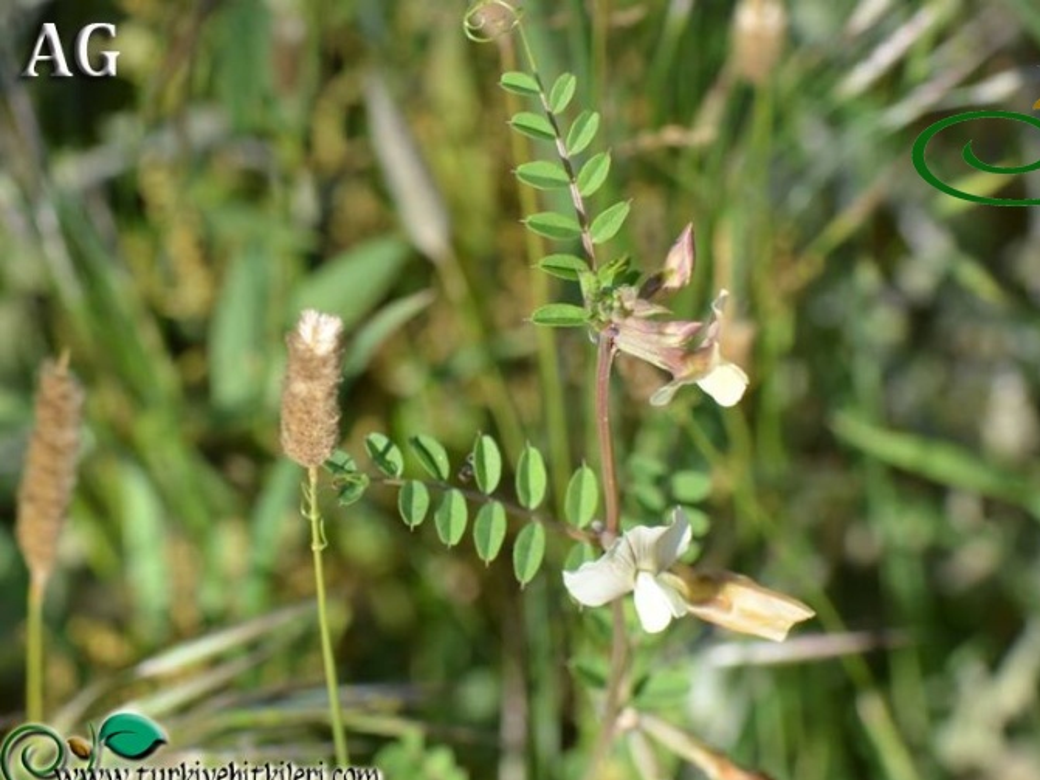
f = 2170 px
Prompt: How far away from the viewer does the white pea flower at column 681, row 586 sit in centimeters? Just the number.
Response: 25.7

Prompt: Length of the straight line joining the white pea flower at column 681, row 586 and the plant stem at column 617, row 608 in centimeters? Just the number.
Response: 1.0

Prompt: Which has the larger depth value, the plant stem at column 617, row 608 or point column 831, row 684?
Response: point column 831, row 684

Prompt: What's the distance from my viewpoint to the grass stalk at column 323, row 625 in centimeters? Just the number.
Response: 26.1

